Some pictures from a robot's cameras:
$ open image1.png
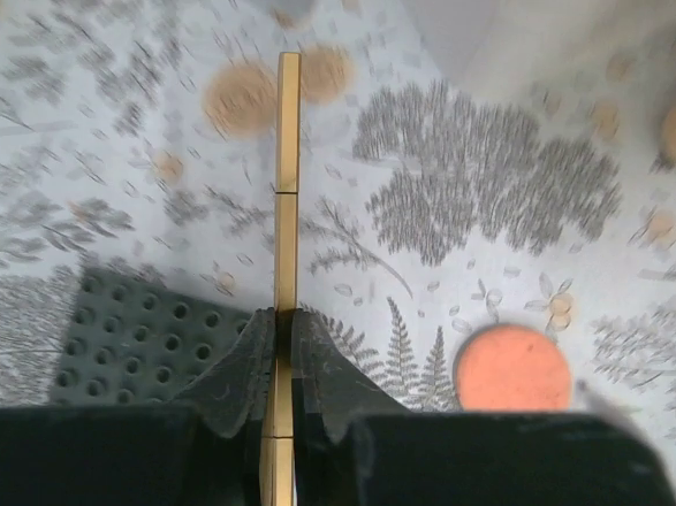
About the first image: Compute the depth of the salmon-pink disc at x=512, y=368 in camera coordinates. 23.8 cm
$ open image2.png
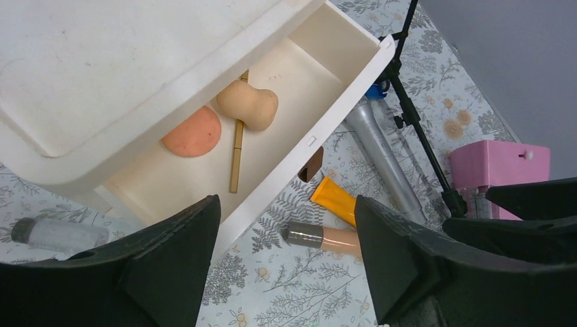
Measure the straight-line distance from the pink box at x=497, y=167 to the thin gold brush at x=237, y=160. 37.2 cm
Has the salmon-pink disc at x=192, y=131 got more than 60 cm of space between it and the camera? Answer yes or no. No
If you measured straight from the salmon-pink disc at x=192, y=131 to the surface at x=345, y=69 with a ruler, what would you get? 16.4 cm
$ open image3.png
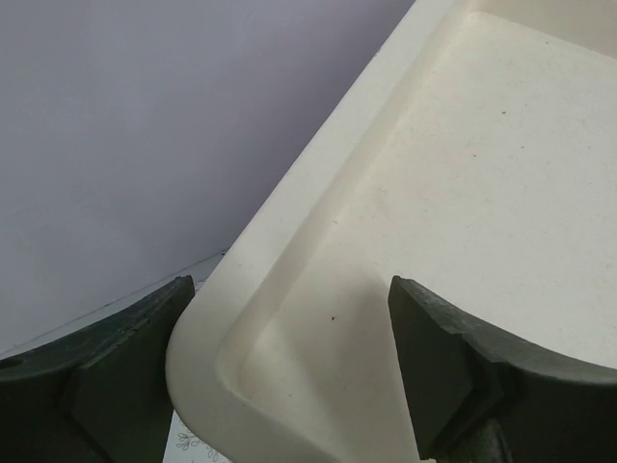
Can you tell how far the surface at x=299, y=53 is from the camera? 26.6 cm
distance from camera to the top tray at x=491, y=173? 18.4 cm
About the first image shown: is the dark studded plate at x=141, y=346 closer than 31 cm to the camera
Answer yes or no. Yes
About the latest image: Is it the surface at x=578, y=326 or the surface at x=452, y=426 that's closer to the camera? The surface at x=452, y=426
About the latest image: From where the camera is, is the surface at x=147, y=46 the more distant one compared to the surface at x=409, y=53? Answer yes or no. Yes
